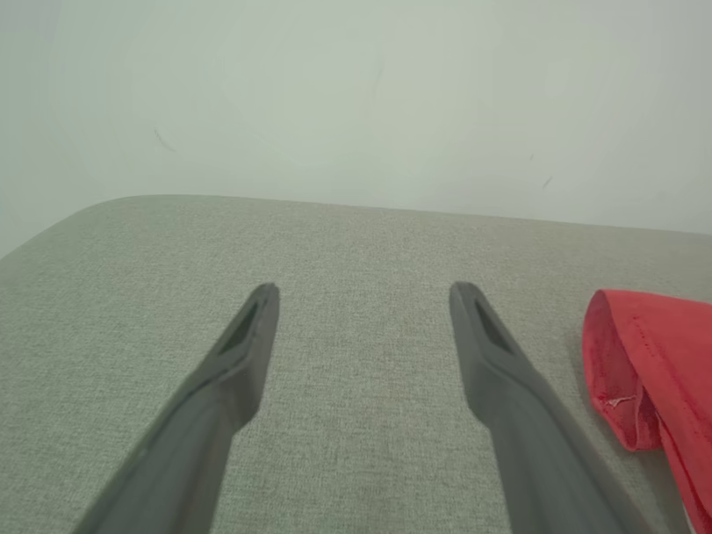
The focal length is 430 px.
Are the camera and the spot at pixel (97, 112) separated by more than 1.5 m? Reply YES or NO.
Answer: NO
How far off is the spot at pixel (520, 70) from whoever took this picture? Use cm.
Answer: Around 59.1 cm
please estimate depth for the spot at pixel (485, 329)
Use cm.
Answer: Around 9.0 cm
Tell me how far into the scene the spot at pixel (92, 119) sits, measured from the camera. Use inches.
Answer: Around 25.5 in
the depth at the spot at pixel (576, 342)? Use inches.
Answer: Around 11.2 in
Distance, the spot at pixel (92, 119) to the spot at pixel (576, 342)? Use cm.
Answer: Around 71.2 cm
